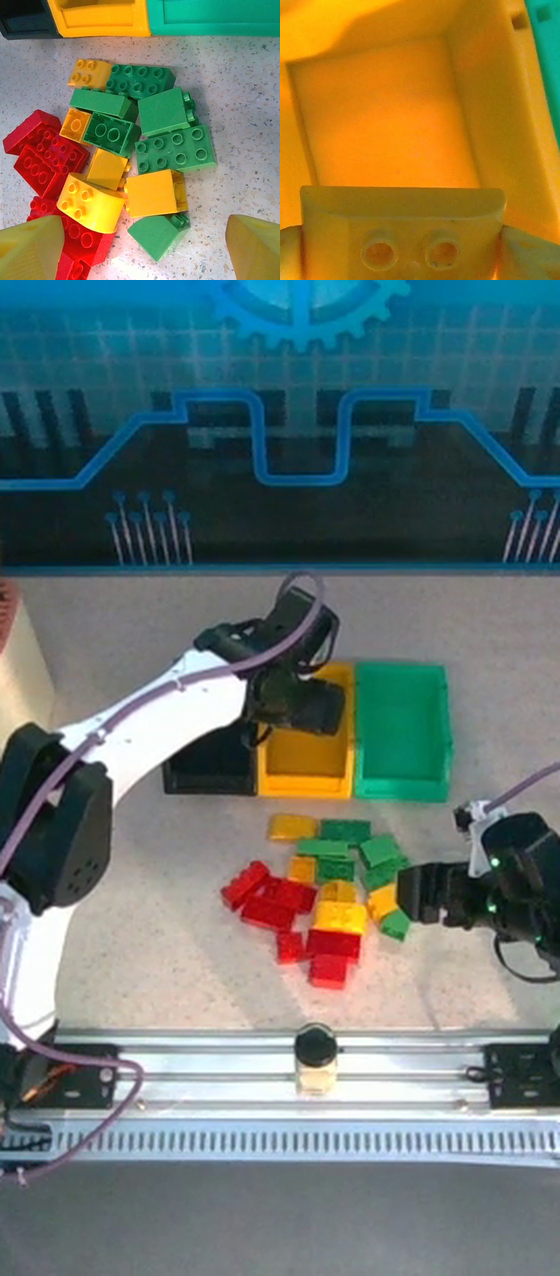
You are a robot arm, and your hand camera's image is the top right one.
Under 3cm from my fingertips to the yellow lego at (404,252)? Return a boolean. True
